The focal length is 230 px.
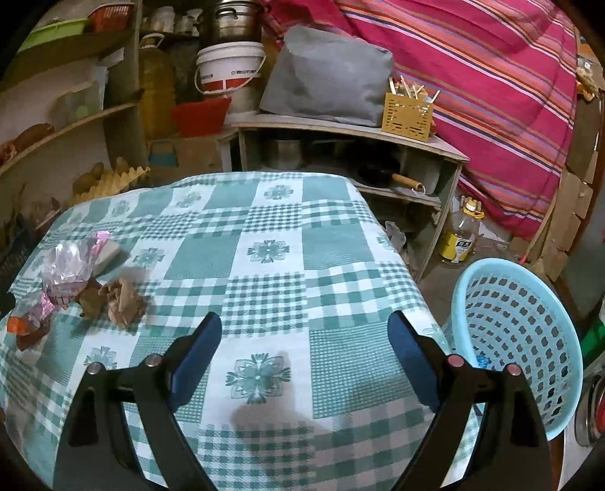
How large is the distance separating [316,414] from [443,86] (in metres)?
1.14

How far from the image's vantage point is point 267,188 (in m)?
0.40

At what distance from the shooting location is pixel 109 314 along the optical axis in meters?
0.16

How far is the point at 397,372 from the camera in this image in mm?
154

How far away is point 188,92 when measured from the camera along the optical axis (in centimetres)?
79.4

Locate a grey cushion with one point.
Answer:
[325,77]

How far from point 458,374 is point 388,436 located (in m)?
0.10

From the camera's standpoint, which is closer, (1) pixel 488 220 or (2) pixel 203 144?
(2) pixel 203 144

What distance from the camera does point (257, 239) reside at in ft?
0.95

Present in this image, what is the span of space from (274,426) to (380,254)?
0.699 ft

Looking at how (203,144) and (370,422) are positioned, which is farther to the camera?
(203,144)

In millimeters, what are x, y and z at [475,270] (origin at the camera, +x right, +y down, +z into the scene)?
(200, 27, 217)

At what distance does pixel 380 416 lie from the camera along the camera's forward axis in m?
0.13

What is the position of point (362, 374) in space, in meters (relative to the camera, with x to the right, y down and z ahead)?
(0.045, 0.098, 0.156)

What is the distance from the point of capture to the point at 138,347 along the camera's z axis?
15.9 centimetres

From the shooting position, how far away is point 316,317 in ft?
0.66

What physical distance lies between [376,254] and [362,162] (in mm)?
599

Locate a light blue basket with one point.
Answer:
(518, 332)

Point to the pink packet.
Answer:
(70, 270)

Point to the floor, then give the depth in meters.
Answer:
(435,274), 0.930 meters

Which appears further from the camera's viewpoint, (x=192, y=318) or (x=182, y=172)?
(x=182, y=172)

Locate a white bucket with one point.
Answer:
[228, 66]
